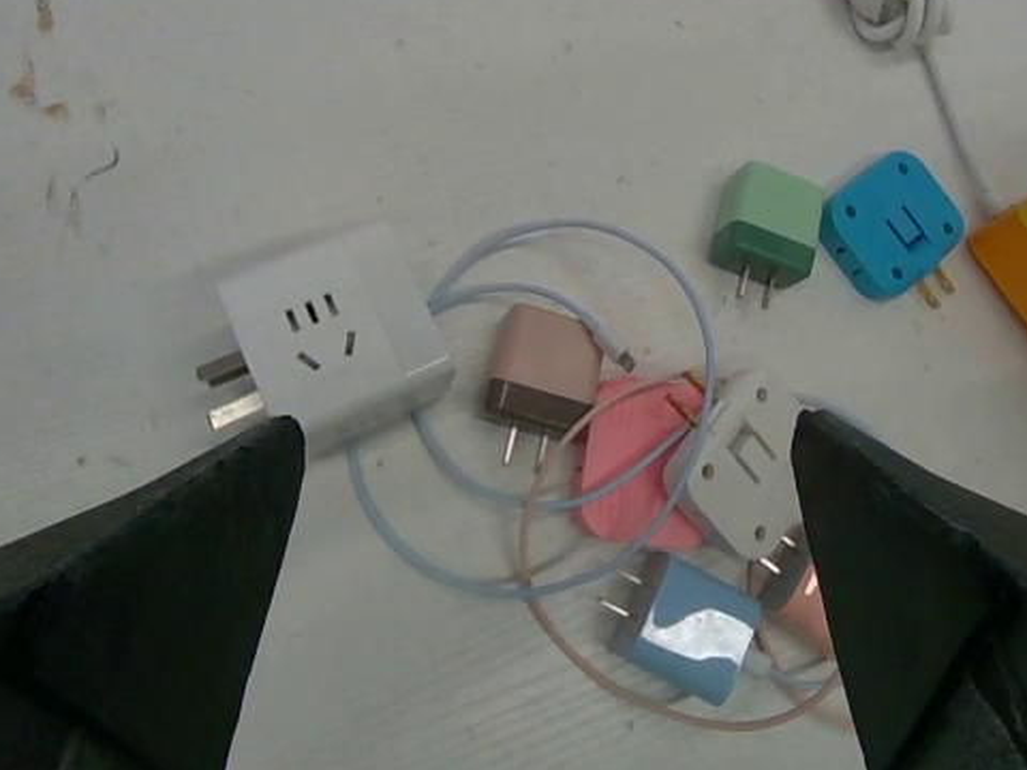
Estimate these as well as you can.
> To slide the green adapter toward the centre of the photo, which side of it should I push, left or right? Answer in JSON.
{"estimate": "right"}
> Suppose a half-photo thumbnail must include the white cube socket. Which half, left or right, should it show? Answer in JSON.
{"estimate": "left"}
> Does moving the white cube socket a short way to the left in the image take it farther from the green adapter? Answer in JSON.
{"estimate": "yes"}
